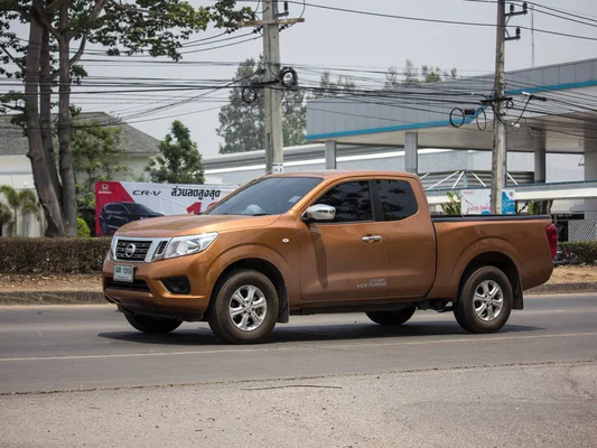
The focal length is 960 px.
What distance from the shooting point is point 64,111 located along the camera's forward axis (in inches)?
1174

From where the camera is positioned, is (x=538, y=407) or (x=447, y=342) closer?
(x=538, y=407)

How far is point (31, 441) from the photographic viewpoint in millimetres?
5592

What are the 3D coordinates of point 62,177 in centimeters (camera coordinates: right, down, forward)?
(-719, -141, 2928)

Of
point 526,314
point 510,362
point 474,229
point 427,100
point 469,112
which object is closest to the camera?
point 510,362

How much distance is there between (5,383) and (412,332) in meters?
6.00

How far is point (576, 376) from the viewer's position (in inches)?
332

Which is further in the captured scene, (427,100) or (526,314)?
(427,100)

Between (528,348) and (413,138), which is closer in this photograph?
(528,348)

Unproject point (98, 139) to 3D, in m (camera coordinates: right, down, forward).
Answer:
(-11.77, -4.97, 56.55)

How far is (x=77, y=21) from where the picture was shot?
93.6 ft

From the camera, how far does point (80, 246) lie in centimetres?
1880

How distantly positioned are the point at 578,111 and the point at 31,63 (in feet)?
79.3

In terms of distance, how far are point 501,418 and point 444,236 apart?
496cm

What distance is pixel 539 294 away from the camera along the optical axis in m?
22.2

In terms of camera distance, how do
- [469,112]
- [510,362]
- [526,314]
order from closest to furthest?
[510,362] < [526,314] < [469,112]

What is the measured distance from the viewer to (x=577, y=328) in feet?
42.6

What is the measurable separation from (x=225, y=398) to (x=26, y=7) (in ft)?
73.6

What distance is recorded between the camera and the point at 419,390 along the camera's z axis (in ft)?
24.7

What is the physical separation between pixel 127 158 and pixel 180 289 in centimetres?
5313

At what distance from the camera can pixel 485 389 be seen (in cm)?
766

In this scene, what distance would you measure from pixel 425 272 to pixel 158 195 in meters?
15.3

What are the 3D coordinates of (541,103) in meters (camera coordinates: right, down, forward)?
(10.82, -5.36, 43.01)
